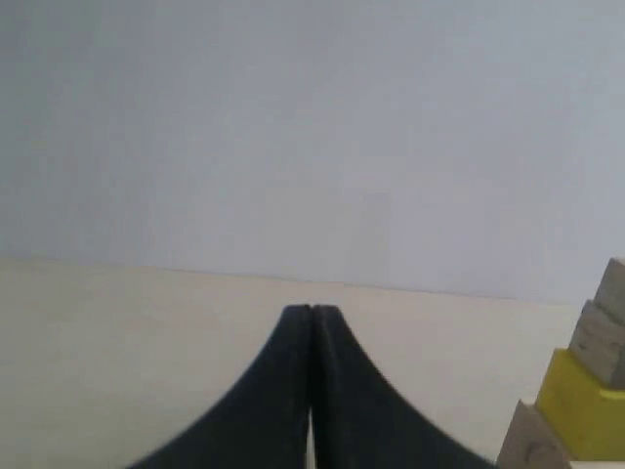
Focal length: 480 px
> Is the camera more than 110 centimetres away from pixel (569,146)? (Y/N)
N
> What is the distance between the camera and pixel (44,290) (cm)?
60.3 centimetres.
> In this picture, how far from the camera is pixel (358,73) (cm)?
Pixel (358,73) sits about 63.1 centimetres away.
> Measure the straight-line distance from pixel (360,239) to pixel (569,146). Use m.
0.327 metres or so.
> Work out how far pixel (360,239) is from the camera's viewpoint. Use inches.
Close to 28.2 inches.
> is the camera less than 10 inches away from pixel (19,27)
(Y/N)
N
